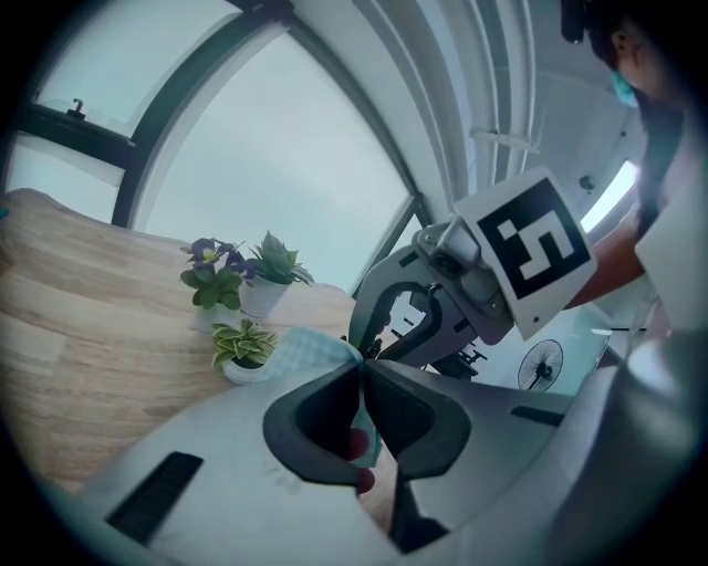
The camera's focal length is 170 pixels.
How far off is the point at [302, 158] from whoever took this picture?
74.7 centimetres

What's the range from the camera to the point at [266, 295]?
30.3 centimetres

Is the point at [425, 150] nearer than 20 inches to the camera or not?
No

